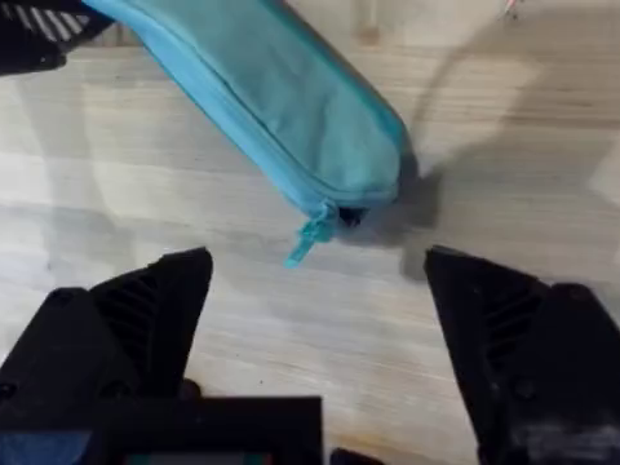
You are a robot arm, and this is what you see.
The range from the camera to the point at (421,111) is 0.300 m.
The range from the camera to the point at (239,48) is 0.260 m.
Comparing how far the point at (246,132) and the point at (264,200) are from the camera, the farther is the point at (264,200).
